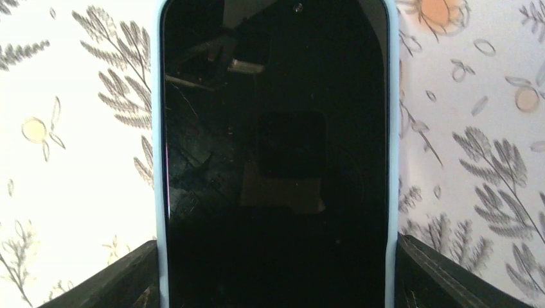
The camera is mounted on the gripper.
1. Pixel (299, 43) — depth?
86 mm from the camera.
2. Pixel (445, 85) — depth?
102 mm from the camera.
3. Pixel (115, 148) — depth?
96 mm from the camera.
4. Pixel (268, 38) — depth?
86 mm from the camera.
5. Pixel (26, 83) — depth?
94 mm from the camera.
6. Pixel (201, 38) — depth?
86 mm from the camera.
